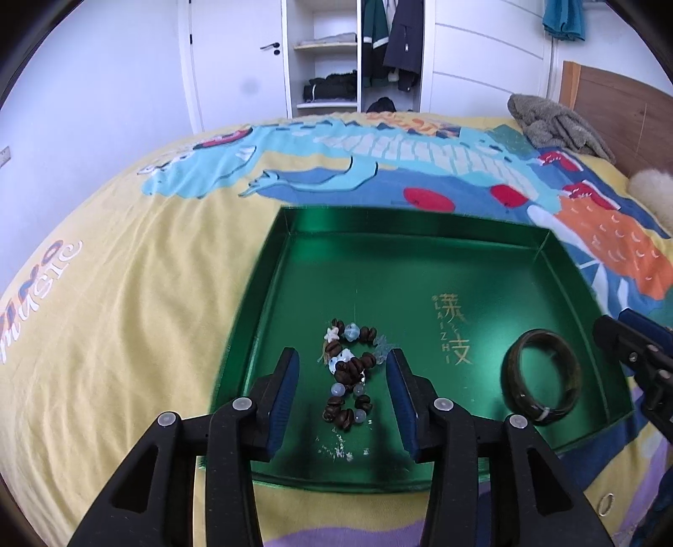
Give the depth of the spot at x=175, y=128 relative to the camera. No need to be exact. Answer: around 61in
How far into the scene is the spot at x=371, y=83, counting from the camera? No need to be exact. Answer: around 45in
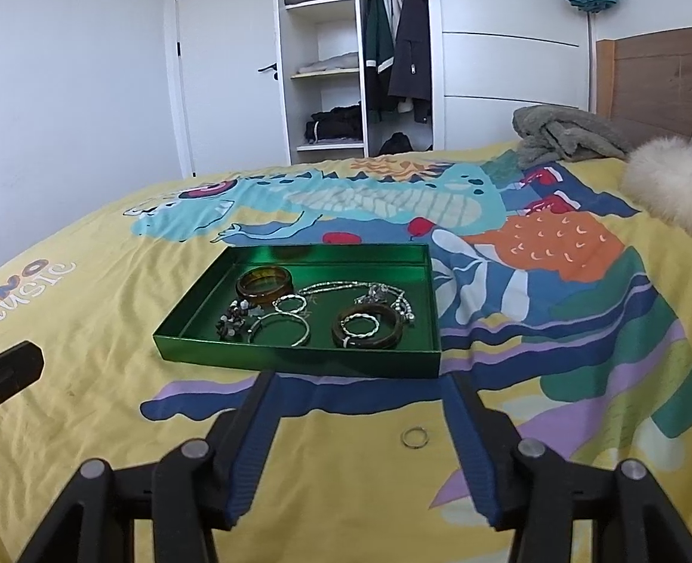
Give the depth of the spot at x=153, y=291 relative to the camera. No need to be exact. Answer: around 20in
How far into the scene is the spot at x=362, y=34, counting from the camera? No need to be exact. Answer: around 56in
